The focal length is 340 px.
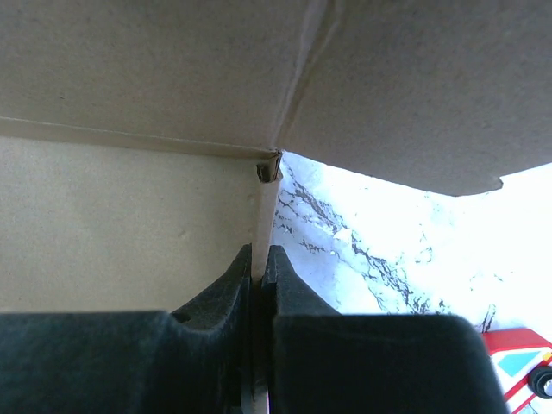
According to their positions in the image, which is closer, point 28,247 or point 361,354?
point 361,354

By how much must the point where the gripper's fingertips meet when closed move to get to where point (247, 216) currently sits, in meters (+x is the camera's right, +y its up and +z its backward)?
(-0.007, 0.014, -0.004)

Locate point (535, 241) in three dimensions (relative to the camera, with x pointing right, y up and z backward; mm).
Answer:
(132, -17, -172)

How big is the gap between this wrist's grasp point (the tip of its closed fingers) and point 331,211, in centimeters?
3.7

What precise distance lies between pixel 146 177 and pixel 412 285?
0.138m

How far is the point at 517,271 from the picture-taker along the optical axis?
6.90 inches

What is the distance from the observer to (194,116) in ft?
0.456

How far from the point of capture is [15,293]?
0.151 metres

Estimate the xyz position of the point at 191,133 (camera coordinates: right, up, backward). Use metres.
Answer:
(-0.036, 0.032, -0.142)

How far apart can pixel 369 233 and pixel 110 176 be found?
11.9 centimetres

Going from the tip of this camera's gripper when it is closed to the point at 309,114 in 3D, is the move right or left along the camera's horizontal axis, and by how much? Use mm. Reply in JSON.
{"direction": "right", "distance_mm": 20}

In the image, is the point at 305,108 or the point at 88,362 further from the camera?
the point at 305,108

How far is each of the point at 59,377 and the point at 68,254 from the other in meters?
0.140

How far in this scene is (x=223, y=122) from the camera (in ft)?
0.463

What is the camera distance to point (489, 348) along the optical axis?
0.170 meters

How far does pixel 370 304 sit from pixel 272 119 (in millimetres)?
103

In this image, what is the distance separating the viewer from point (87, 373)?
0.030 meters

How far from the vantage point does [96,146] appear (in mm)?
141

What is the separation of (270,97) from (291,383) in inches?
4.83

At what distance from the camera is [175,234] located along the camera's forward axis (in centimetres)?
15.2

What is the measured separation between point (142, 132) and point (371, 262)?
0.392 ft

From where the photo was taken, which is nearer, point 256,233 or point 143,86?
point 143,86

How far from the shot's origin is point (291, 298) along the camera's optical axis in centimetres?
8.6

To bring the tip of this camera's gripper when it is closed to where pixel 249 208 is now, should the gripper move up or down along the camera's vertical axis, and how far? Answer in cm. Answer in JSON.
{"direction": "up", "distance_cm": 1.8}

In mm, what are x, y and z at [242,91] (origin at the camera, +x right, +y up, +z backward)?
(-14, 47, -136)
